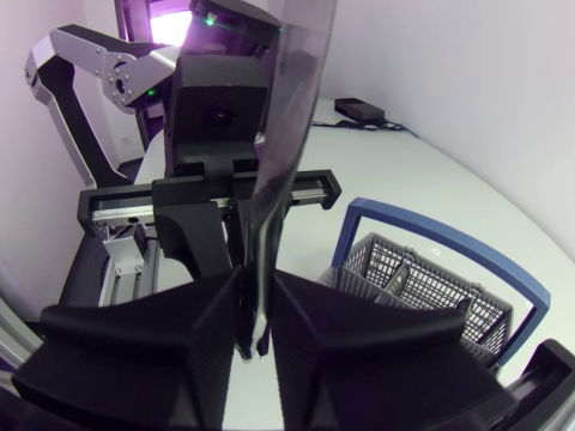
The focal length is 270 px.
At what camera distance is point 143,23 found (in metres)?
3.055

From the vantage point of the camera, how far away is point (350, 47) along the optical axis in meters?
1.160

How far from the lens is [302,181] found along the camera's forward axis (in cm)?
18.2

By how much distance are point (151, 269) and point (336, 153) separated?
0.616 meters

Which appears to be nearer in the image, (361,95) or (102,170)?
(102,170)

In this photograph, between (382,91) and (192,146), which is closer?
(192,146)

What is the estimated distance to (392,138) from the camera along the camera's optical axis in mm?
918

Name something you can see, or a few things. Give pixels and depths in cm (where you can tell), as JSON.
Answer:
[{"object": "knife", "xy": [286, 144]}, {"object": "basket", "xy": [424, 293], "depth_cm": 30.9}]

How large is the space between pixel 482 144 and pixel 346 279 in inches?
27.03

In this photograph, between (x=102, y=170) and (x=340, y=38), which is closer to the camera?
(x=102, y=170)

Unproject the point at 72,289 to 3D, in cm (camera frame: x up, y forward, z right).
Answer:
(-49.3, 127.5, -132.9)

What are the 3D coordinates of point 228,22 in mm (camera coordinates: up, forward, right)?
(118, 133, -33)

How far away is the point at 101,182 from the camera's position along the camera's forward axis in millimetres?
325

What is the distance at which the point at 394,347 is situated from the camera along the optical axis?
0.039m

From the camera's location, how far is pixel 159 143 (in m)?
0.981

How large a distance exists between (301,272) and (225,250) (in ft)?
1.113

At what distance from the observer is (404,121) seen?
98.3 centimetres

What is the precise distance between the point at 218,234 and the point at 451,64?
2.974 feet
